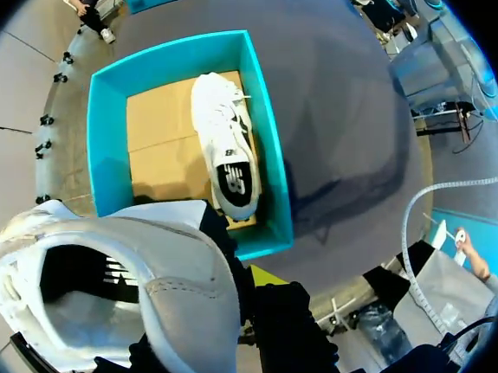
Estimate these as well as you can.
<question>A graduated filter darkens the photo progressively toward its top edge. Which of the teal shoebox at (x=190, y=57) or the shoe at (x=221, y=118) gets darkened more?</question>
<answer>the teal shoebox</answer>
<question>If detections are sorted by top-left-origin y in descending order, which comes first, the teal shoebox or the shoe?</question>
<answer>the shoe</answer>
